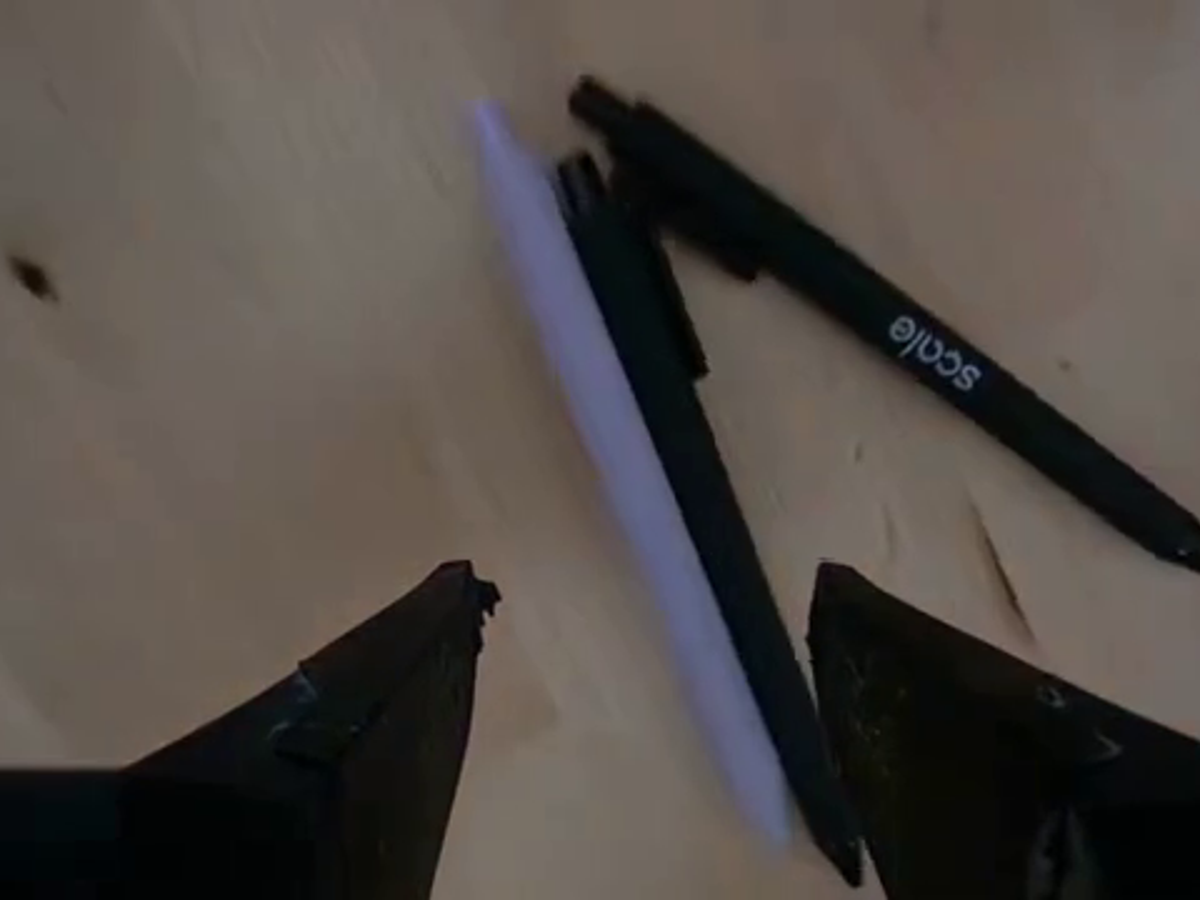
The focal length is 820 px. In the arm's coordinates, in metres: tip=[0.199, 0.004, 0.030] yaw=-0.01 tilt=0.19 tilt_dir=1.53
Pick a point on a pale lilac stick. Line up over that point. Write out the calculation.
Pale lilac stick: pixel (616, 451)
Going straight down, the gripper lands at: (615, 510)
Gap right in the picture ≈ 0.000 m
Gap up in the picture ≈ 0.011 m
Picture right, in the arm's axes = (cos(yaw), sin(yaw)) = (cos(-0.01), sin(-0.01)) = (1.000, -0.010)
Picture up, in the arm's axes = (-sin(yaw), cos(yaw)) = (0.010, 1.000)
Move = gap right × picture right + gap up × picture up = 0.000 × (1.000, -0.010) + 0.011 × (0.010, 1.000) = (0.000, 0.011) m
Goal = tip + move = (0.199, 0.004) + (0.000, 0.011) = (0.199, 0.015) m
Distance to move = √(0.000² + 0.011²) = 0.011 m
Lined up to begin with (within 0.02 m)? 0.011 < 0.02, so yes
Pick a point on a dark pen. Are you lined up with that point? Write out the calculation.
Dark pen: pixel (693, 488)
Going straight down, the gripper lands at: (615, 510)
Gap right in the picture ≈ 0.014 m
Gap up in the picture ≈ 0.004 m
Picture right, in the arm's axes = (cos(yaw), sin(yaw)) = (cos(-0.01), sin(-0.01)) = (1.000, -0.010)
Picture up, in the arm's axes = (-sin(yaw), cos(yaw)) = (0.010, 1.000)
Move = gap right × picture right + gap up × picture up = 0.014 × (1.000, -0.010) + 0.004 × (0.010, 1.000) = (0.014, 0.004) m
Goal = tip + move = (0.199, 0.004) + (0.014, 0.004) = (0.213, 0.008) m
Distance to move = √(0.014² + 0.004²) = 0.015 m
Lined up (within 0.02 m)? 0.015 < 0.02, so yes
